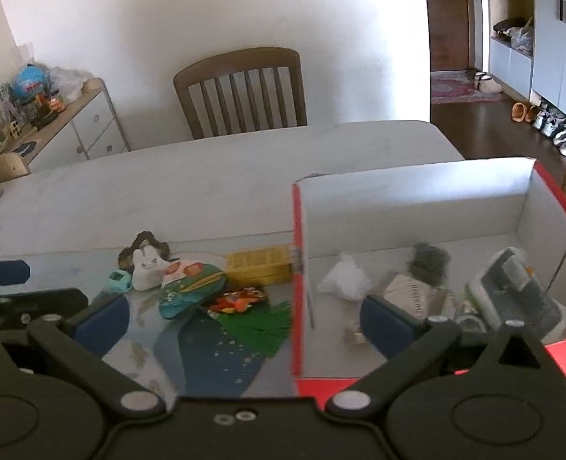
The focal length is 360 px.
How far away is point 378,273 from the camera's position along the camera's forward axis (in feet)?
1.265

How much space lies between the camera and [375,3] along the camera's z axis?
3.459ft

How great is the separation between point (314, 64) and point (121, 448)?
4.408 feet

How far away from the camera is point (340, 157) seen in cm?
57.0

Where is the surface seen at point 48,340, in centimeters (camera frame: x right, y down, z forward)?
(-5.5, 2.7, 6.9)

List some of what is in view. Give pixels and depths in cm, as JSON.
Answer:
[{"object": "basket", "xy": [257, 266], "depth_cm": 38.2}, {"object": "box", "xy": [544, 194], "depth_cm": 30.5}, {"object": "table", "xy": [206, 184], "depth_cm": 57.0}]

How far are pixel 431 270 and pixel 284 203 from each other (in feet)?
0.783

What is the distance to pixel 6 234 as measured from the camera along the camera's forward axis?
1.855 ft

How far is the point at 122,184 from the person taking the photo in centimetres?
61.9

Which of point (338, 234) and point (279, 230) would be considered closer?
point (338, 234)

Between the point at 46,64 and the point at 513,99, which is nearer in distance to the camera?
the point at 46,64

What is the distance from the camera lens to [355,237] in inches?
15.57

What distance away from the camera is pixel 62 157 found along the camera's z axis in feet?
3.055

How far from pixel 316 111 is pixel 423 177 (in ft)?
3.538

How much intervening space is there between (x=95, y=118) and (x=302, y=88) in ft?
2.492

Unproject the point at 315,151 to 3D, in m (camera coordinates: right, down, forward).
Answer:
(0.056, -0.133, 0.595)

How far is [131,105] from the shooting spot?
128.3 centimetres
